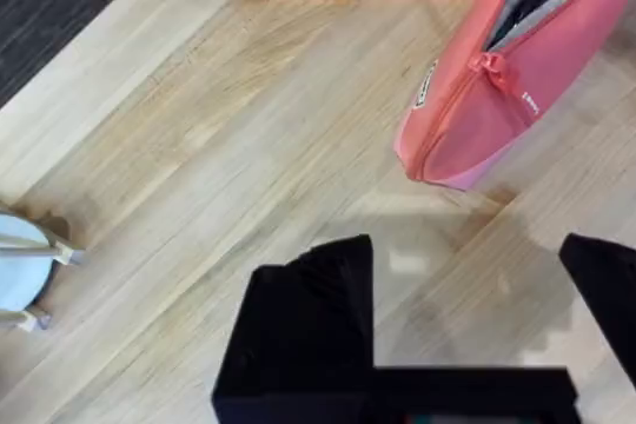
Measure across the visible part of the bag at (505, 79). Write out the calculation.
Real span ≈ 8.6 cm
Endpoints: (453, 39), (546, 110)
Span in pixels = √((546 - 453)² + (110 - 39)²) = 117 px
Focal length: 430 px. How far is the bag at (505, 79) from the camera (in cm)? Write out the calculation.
Distance = focal length × real span / span in pixels = 430 × 8.6 / 117 = 31.6 cm
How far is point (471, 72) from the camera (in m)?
0.282
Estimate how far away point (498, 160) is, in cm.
34.6
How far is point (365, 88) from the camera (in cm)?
38.4
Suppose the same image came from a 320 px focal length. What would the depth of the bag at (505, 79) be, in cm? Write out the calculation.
Distance = focal length × real span / span in pixels = 320 × 8.6 / 117 = 23.5 cm
